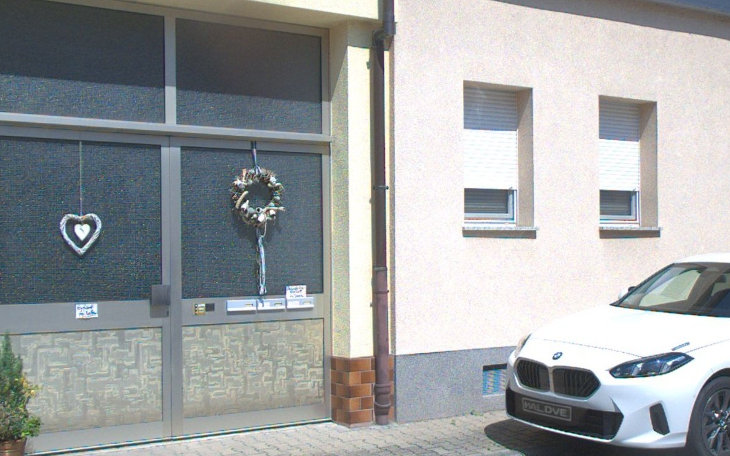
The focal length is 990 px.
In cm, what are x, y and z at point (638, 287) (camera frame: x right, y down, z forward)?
(241, 50, 863)

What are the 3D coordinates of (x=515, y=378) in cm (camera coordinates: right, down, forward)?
(117, 112, 771)

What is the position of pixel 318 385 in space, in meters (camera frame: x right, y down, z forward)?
(-0.39, 1.28, 8.54)

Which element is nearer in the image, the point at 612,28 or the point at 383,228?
the point at 383,228

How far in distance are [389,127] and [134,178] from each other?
224 centimetres

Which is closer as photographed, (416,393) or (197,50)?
(197,50)

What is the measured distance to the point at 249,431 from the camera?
26.7ft

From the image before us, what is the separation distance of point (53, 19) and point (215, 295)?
234 cm

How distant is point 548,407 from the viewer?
7.21 meters

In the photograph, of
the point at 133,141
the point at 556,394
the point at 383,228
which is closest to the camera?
the point at 556,394

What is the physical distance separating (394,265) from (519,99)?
87.3 inches

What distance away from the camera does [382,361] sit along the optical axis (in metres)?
8.42

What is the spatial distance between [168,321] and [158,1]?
7.72ft

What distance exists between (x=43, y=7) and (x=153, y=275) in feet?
6.72

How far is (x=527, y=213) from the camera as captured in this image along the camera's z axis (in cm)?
952

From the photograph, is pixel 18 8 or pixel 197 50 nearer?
pixel 18 8

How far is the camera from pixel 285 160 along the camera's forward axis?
874 cm

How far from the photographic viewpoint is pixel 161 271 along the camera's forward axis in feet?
25.6

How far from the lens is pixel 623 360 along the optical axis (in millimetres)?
6929

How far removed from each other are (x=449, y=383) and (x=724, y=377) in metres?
2.61

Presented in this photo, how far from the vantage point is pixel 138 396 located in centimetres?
770

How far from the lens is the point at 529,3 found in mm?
9370

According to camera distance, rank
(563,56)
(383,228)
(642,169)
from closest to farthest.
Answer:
1. (383,228)
2. (563,56)
3. (642,169)
